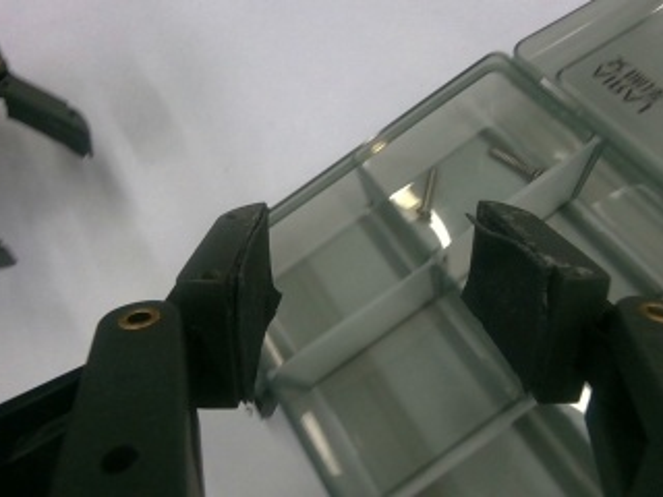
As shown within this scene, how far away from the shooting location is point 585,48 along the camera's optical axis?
0.17 meters

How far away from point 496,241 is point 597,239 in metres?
0.10

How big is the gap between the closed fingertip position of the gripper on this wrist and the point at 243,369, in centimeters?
4.3

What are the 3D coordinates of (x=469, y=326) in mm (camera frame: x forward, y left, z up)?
(167, -52, -29)

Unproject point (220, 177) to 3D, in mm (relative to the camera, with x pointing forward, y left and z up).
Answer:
(222, 54, 35)

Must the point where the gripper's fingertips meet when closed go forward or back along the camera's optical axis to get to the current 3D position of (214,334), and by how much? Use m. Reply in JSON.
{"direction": "back", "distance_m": 0.035}

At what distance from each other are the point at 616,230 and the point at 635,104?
0.05 metres

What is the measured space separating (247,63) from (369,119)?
3.24 inches

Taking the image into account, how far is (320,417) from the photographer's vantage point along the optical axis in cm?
17.0

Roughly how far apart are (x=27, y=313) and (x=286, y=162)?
14.8cm

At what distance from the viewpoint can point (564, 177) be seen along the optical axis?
0.15 metres

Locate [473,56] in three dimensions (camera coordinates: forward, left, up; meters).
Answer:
(0.209, -0.066, 0.090)

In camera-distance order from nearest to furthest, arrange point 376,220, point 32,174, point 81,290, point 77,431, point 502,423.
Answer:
point 77,431 < point 502,423 < point 376,220 < point 81,290 < point 32,174

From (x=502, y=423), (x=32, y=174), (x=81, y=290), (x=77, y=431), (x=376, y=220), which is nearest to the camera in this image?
(x=77, y=431)

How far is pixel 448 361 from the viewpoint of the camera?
0.17m

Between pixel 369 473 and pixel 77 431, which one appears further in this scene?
pixel 369 473

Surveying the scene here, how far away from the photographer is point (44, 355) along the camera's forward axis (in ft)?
0.69

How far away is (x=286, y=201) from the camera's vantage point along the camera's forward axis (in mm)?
158

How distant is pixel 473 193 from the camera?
0.18m

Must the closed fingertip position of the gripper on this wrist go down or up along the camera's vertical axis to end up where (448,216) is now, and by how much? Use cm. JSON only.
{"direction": "up", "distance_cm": 2.0}

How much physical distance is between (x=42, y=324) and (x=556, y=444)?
0.23m

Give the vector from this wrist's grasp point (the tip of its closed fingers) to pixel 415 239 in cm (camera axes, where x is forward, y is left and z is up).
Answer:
(7.2, -2.4, 1.0)

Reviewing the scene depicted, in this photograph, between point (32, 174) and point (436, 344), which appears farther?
point (32, 174)

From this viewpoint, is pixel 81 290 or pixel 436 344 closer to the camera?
pixel 436 344

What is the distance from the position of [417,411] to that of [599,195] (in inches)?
4.22

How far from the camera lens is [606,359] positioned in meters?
0.07

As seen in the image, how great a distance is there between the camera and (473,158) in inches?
7.50
